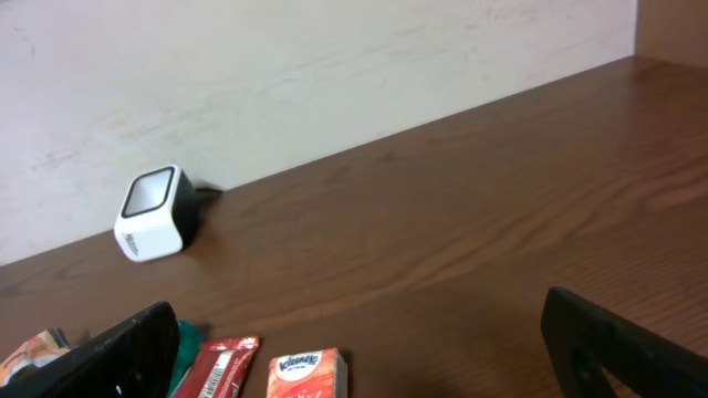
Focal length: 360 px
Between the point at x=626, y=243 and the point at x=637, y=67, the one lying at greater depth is the point at x=637, y=67.
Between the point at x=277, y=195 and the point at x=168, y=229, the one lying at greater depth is the point at x=277, y=195.
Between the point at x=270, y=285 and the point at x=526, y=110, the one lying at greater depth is the point at x=526, y=110.
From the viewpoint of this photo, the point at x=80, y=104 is 525 millimeters away.
